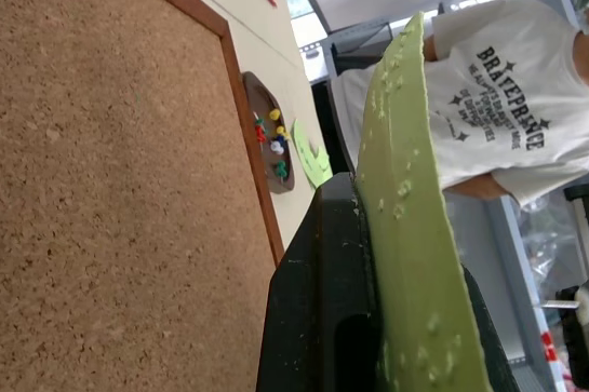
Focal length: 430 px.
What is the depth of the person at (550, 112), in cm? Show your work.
Actual span ≈ 41.6 cm
Endpoints: (540, 2), (558, 186)
Apparent span = √((558 - 540)² + (186 - 2)²) = 185 px
Depth = focal length × actual span / apparent span = 430 × 41.6 / 185 = 96.7 cm
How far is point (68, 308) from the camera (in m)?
0.12
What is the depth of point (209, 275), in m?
0.20
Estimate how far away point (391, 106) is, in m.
0.07
